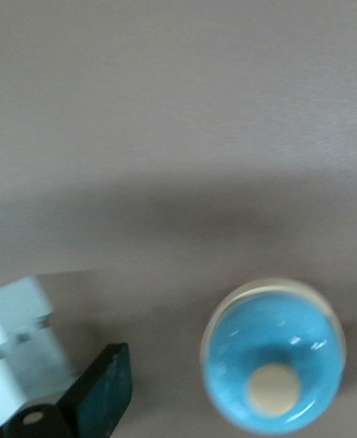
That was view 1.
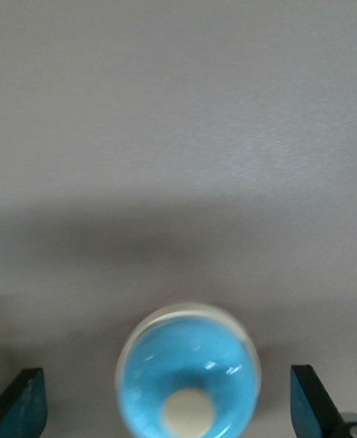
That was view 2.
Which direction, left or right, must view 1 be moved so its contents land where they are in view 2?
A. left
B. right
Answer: A
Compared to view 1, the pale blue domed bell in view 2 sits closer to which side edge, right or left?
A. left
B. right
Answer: A
